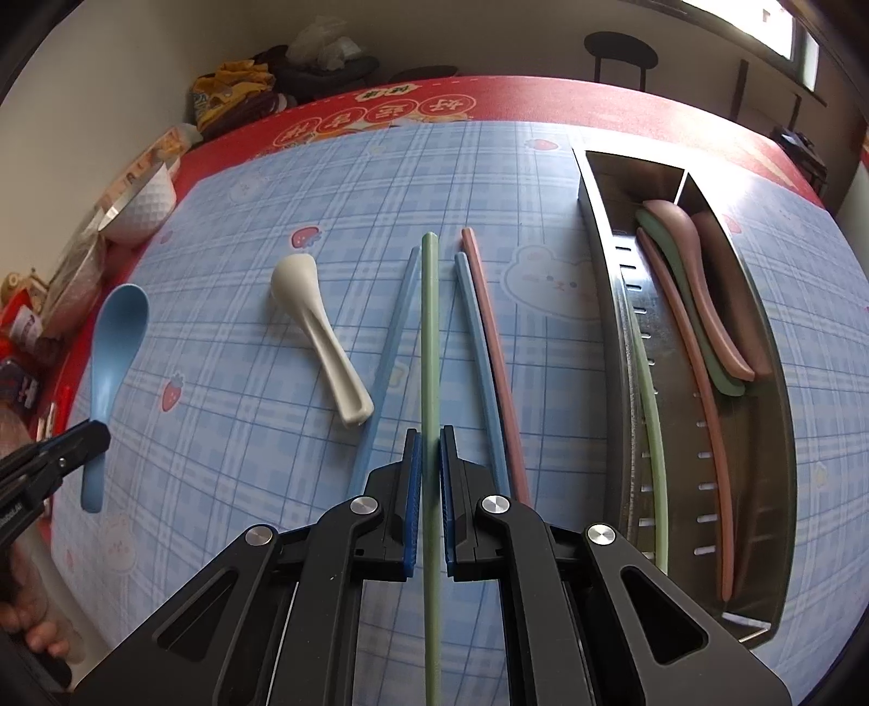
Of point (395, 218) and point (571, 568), point (571, 568) is higher.
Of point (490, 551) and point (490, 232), point (490, 232) is lower.
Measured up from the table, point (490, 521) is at 6.6 centimeters.
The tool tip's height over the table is 1.8 centimeters.
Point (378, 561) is 7.5 centimeters above the table.
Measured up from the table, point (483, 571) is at 6.8 centimeters.
